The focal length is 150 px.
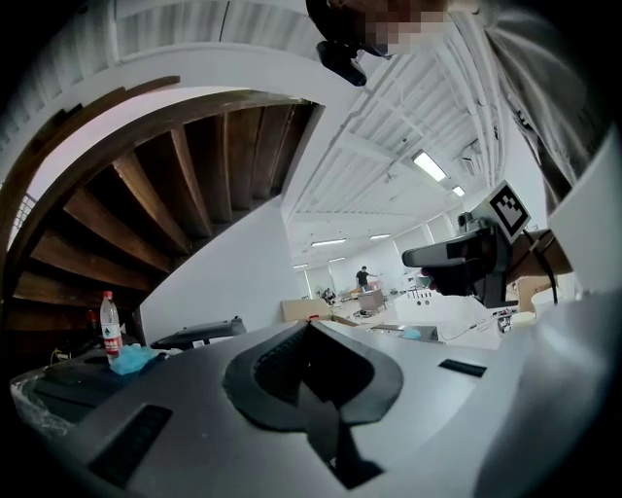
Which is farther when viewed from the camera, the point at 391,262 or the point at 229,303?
the point at 391,262

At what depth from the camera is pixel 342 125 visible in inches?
40.46

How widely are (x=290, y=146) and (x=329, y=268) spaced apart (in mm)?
5849

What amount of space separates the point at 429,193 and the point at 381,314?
12.633 feet

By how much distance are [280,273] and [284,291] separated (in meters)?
0.212

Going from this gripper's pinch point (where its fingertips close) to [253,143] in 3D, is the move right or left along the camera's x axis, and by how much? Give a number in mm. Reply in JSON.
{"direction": "left", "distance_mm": 408}

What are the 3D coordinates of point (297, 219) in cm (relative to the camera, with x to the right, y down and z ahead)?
(-22.5, -60.0, 276.9)

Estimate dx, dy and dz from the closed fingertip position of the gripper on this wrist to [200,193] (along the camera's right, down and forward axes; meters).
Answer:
(-0.854, -0.501, 0.836)

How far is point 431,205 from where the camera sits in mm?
4156

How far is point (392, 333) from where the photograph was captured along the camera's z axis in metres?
1.226

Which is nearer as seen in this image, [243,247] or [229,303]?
[229,303]

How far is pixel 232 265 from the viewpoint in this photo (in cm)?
145.2

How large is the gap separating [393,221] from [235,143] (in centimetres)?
509.4

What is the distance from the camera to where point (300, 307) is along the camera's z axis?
5.237 ft

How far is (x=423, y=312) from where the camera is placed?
267.0 centimetres

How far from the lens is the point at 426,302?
8.621ft

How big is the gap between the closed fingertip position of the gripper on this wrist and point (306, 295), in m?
6.229

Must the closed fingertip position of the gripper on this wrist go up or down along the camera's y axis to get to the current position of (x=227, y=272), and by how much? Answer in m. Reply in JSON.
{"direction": "down", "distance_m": 0.179}

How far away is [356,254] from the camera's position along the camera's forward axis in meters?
6.640

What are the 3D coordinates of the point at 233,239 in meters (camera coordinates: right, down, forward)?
(-0.839, -0.120, 1.517)

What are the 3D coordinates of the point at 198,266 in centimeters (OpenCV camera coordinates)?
(-111.4, 16.6, 126.8)

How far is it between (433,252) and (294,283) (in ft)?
5.653

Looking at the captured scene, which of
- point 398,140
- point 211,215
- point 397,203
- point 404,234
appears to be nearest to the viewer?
point 211,215

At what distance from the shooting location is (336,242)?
447.3cm

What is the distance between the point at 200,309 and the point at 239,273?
0.538 meters

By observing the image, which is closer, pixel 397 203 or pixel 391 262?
pixel 397 203

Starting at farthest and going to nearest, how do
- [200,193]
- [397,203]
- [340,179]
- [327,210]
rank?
[397,203] > [327,210] > [340,179] > [200,193]
